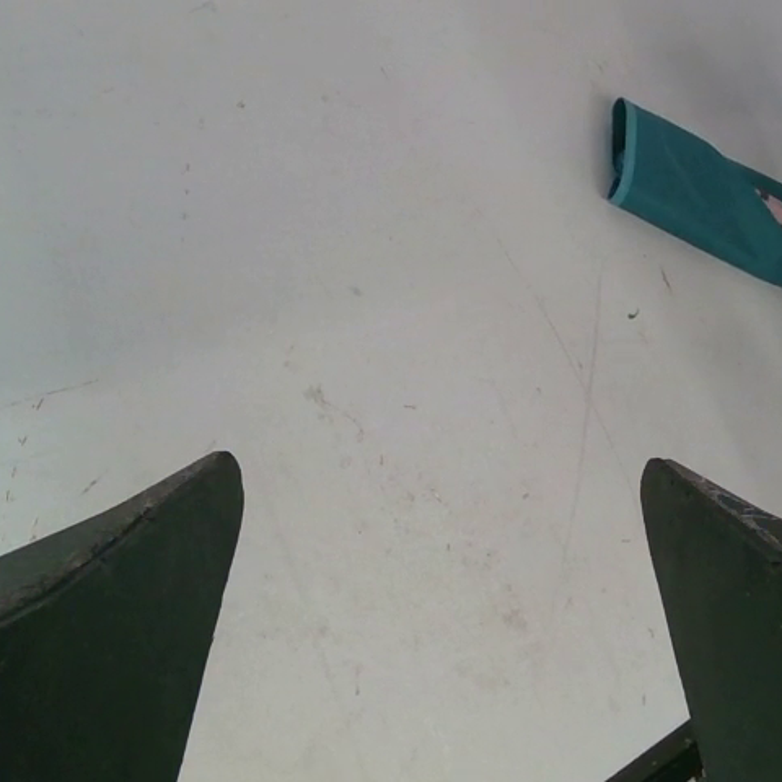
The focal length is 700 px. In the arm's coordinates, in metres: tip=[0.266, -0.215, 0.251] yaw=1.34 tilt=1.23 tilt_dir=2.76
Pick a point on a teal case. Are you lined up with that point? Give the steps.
Teal case: at (678, 186)
Spot straight below the gripper: (267, 567)
Error right in the image ≈ 0.276 m
Error up in the image ≈ 0.278 m
Image right, in the arm's axes = (cos(yaw), sin(yaw)) = (cos(1.34), sin(1.34)) = (0.229, 0.973)
Image up, in the arm's axes = (-sin(yaw), cos(yaw)) = (-0.973, 0.229)
Move = error right × image right + error up × image up = 0.276 × (0.229, 0.973) + 0.278 × (-0.973, 0.229) = (-0.207, 0.332) m
Target = tip + move = (0.266, -0.215) + (-0.207, 0.332) = (0.059, 0.117) m
Distance to move = √((-0.207)² + 0.332²) = 0.391 m
Lined up (within 0.02 m)? 0.391 ≥ 0.02, so no
